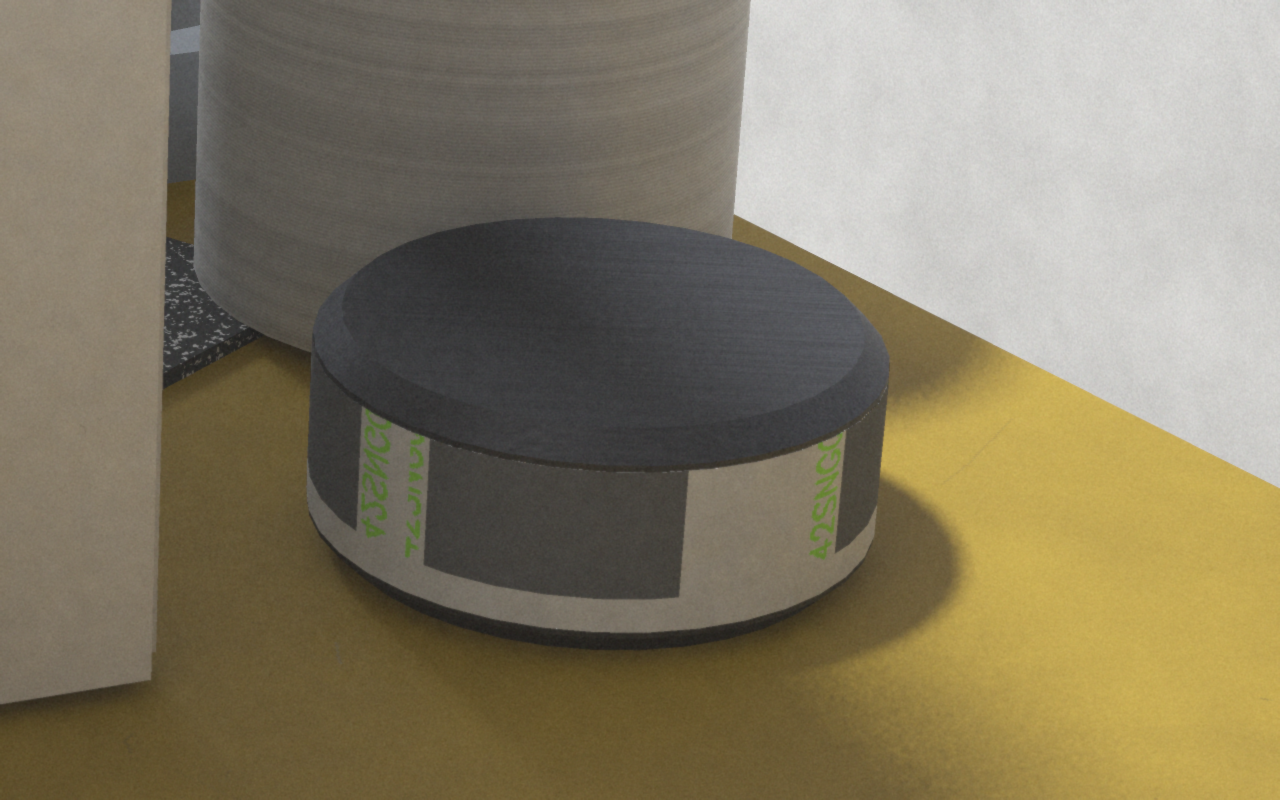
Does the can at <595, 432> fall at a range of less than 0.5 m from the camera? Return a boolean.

false

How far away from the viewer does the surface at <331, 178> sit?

Close to 0.710 m.

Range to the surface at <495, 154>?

I'd say 0.703 m.

